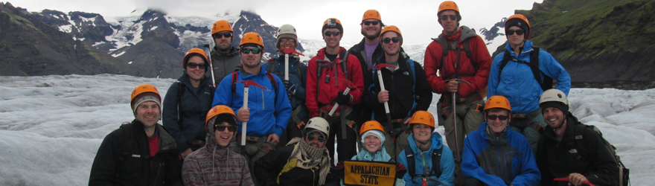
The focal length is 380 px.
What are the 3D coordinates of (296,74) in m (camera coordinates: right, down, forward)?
(-0.57, -0.34, 7.04)

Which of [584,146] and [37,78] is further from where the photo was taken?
[37,78]

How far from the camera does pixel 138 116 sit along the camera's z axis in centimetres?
485

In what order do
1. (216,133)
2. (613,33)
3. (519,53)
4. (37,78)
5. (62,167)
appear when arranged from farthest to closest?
1. (613,33)
2. (37,78)
3. (62,167)
4. (519,53)
5. (216,133)

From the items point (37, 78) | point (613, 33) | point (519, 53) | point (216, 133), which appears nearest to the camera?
point (216, 133)

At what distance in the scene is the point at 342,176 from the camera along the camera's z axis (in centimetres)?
569

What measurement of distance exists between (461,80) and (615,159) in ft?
7.73

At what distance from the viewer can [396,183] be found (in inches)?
218

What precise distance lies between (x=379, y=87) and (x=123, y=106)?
18400 millimetres

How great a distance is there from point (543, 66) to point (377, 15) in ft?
9.63

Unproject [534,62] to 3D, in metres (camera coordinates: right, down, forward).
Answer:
(3.30, -0.49, 6.04)

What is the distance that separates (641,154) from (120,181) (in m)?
10.5

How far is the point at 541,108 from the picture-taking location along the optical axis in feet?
17.8

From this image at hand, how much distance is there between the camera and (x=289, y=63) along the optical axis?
278 inches

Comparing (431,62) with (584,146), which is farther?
(431,62)

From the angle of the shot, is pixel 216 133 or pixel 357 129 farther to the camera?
pixel 357 129

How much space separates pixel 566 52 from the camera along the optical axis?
250 feet

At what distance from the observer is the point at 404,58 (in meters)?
6.60

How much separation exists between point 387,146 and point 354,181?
110 centimetres

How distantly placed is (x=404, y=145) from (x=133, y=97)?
4140 millimetres

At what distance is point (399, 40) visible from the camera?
21.4 ft

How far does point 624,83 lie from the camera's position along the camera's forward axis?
175ft

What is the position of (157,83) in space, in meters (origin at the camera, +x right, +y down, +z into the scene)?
(-21.04, -1.15, 46.78)
